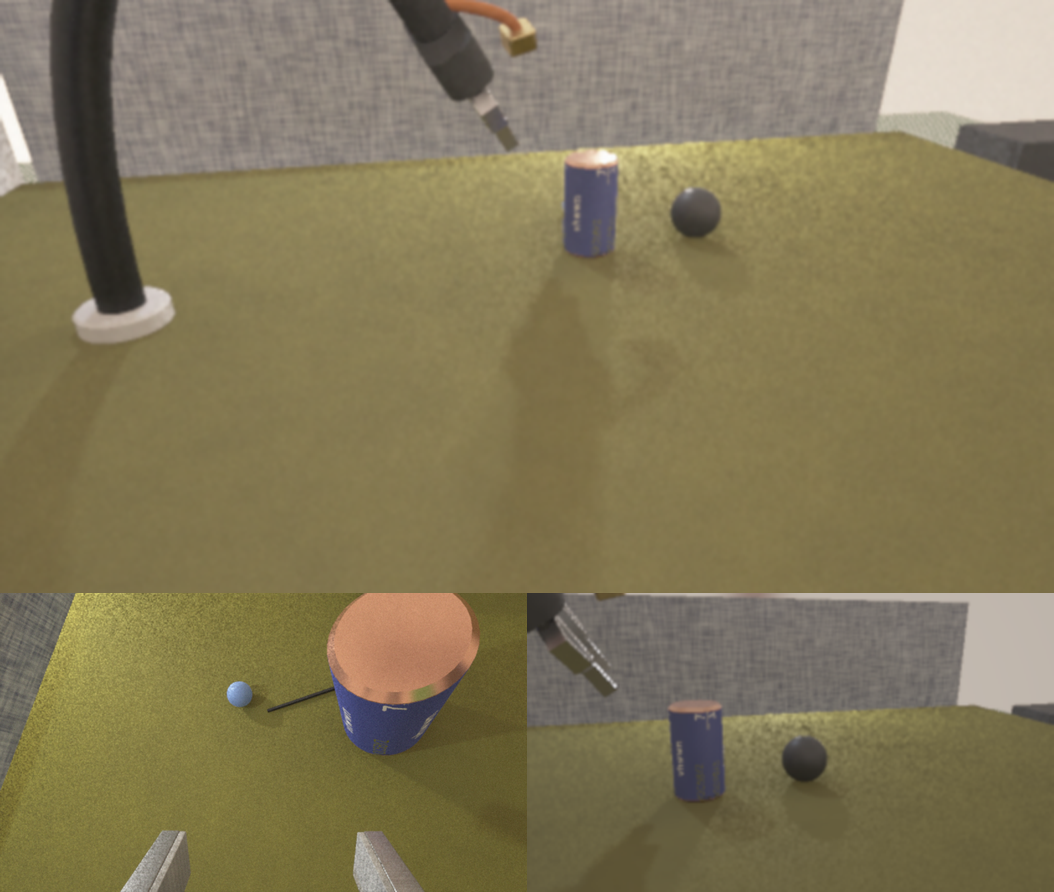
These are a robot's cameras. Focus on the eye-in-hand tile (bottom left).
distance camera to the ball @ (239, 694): 10.6 inches
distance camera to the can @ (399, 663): 4.9 inches
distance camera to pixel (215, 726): 11.7 inches
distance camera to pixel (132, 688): 13.9 inches
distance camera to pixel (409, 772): 8.7 inches
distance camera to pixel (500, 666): 8.6 inches
